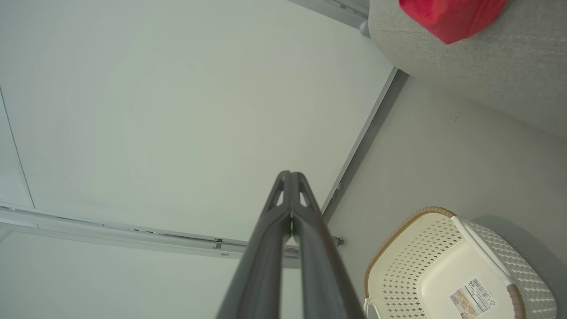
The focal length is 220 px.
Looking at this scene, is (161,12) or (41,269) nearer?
(161,12)

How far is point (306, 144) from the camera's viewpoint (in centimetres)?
82.3

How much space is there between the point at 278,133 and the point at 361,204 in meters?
0.413

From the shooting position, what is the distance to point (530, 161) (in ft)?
1.238

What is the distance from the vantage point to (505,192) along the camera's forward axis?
1.331 feet

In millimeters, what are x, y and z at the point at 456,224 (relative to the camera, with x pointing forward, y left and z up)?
(327, -263, -99)

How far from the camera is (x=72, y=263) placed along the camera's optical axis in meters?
0.710

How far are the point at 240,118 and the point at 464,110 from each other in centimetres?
62.9

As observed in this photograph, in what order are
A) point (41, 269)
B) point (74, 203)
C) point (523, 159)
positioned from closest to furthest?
point (523, 159), point (41, 269), point (74, 203)

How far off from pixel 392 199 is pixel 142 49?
87.6 centimetres

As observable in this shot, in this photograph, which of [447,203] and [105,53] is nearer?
[447,203]

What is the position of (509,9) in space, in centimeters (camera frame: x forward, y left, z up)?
(15.5, -17.1, 11.3)

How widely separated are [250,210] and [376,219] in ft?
1.657

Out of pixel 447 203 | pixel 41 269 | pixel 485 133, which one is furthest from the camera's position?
pixel 41 269

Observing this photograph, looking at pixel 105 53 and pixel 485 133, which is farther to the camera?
pixel 105 53

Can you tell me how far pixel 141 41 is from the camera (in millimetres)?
614

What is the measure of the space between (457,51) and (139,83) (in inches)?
30.48

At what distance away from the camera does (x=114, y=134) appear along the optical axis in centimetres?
73.8

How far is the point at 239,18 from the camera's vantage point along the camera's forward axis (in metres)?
0.610

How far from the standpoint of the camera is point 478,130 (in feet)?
1.575

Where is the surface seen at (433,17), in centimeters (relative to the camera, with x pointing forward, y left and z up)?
(17.0, -11.9, 11.3)

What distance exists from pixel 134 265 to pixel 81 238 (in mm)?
228

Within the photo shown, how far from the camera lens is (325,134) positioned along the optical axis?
81.0 centimetres
